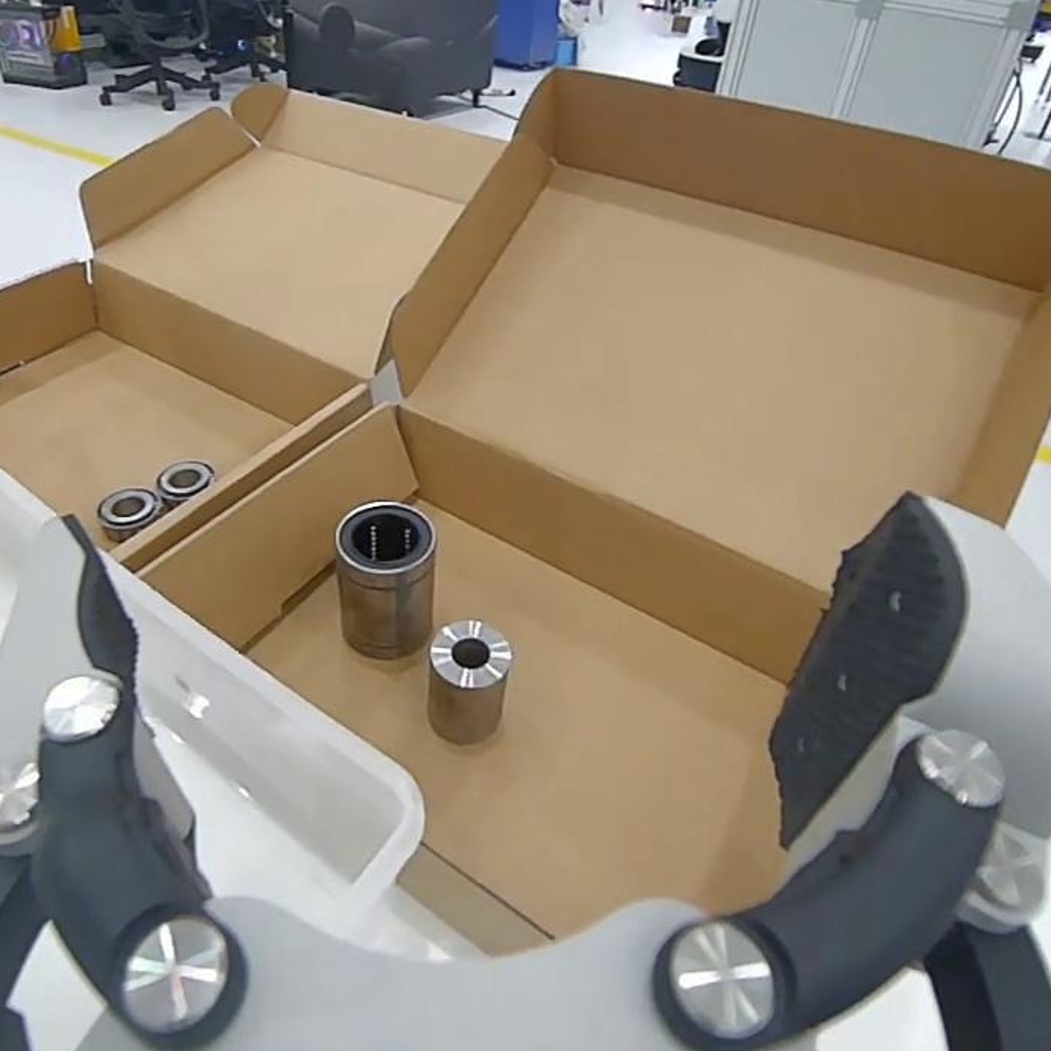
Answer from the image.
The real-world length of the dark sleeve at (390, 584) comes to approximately 8.5 cm.
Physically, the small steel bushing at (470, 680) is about 6.3 cm in length.
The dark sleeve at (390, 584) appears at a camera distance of 35.6 cm.
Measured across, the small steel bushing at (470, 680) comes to 3.6 cm.
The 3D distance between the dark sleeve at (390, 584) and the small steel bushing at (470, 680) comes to 6.3 cm.
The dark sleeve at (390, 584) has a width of 4.7 cm.
